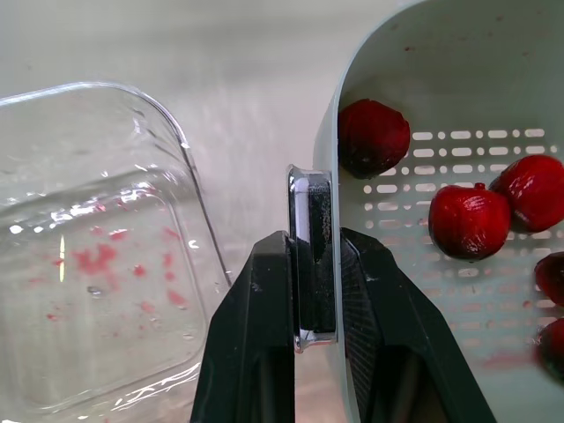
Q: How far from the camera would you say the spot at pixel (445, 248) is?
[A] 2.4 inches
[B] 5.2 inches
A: B
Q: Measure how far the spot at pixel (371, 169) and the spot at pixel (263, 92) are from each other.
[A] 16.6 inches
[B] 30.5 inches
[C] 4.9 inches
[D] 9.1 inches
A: C
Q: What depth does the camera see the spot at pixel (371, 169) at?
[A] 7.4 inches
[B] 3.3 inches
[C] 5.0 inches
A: C
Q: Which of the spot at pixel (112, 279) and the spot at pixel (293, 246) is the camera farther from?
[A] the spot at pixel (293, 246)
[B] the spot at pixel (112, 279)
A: B
